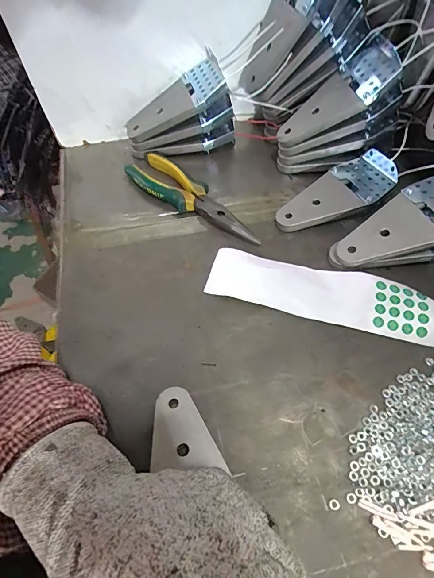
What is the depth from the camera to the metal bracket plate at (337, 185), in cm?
39.5
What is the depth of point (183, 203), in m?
0.39
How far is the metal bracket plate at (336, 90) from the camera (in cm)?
39.2
